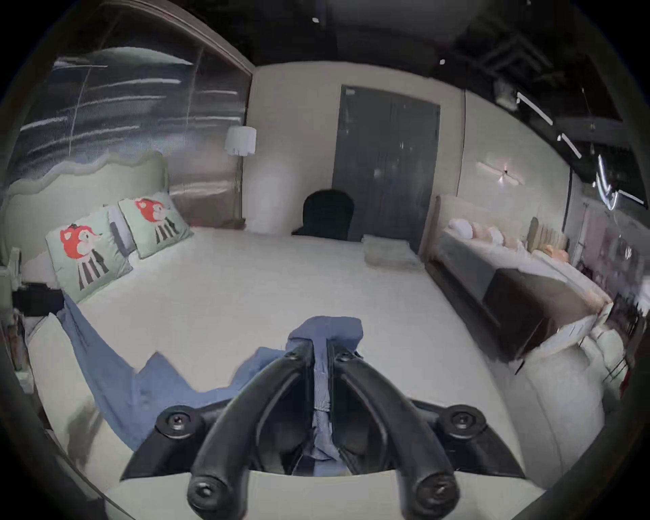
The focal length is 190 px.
<question>What's the distance to point <376, 242> from the camera position? Reply in plain English.</question>
<answer>From the viewpoint of this photo, point <376, 242> is 1.130m away.</answer>
<question>What's the distance to point <233, 186> from the camera position? Reply in plain English.</question>
<answer>From the viewpoint of this photo, point <233, 186> is 2.352m away.</answer>
<question>What's the distance to point <387, 287> from the camera position? Reply in plain English.</question>
<answer>From the viewpoint of this photo, point <387, 287> is 0.729m away.</answer>
<question>What's the distance to point <409, 257> from the camera position? Reply in plain English.</question>
<answer>From the viewpoint of this photo, point <409, 257> is 0.928m away.</answer>
<question>What's the distance to point <471, 220> from the camera position? Reply in plain English.</question>
<answer>From the viewpoint of this photo, point <471, 220> is 2.192m away.</answer>
<question>What's the distance to point <380, 218> from the camera position? Reply in plain English.</question>
<answer>From the viewpoint of this photo, point <380, 218> is 2.641m away.</answer>
